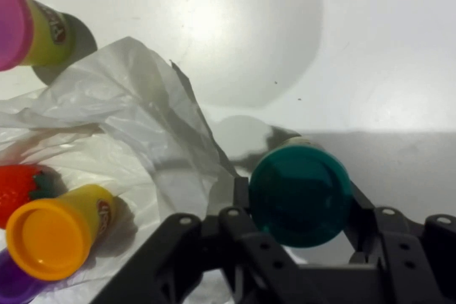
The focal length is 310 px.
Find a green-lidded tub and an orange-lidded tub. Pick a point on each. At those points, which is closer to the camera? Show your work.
Green-lidded tub: pixel (300, 196), depth ≈ 15.2 cm
Orange-lidded tub: pixel (49, 237), depth ≈ 19.5 cm
Comparison: 15.2 < 19.5
Answer: green-lidded tub
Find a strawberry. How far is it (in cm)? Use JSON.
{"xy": [3, 192], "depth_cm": 20.6}
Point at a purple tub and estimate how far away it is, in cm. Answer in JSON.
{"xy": [13, 276], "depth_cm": 21.9}
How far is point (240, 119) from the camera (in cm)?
21.8
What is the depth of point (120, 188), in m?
0.233
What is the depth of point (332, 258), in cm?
23.3
